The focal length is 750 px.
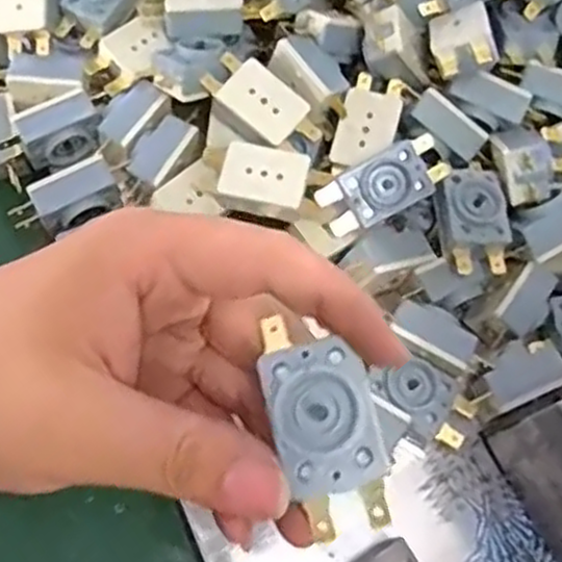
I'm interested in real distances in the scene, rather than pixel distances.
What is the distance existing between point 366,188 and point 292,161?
3.5cm

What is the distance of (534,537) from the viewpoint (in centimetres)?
32.2

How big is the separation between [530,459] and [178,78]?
0.716ft

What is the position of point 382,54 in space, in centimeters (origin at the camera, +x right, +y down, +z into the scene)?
(4.7, -10.4, 33.7)

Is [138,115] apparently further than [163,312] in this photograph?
Yes

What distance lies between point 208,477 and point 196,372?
1.72 inches

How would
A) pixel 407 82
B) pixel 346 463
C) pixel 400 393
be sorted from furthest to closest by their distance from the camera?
pixel 407 82 > pixel 400 393 > pixel 346 463

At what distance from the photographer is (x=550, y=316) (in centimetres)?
34.6

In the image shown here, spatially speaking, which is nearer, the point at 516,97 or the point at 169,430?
the point at 169,430

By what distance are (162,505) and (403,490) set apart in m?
0.102

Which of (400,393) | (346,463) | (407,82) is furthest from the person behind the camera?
(407,82)

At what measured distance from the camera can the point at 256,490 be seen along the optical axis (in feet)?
0.626

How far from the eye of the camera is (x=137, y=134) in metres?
0.347

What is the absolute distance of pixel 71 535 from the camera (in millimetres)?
327

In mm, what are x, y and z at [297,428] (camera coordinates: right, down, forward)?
(4, 36, 194)

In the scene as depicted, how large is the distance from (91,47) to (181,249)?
203mm

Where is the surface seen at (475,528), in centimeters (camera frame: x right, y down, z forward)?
(7.9, 10.0, 32.2)

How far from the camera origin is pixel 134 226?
20.5 cm

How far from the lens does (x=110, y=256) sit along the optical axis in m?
0.204

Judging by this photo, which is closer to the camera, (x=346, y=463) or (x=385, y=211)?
(x=346, y=463)

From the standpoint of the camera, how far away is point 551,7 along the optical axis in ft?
1.147

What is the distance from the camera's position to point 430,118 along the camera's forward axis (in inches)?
13.72

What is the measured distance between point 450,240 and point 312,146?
0.259 feet
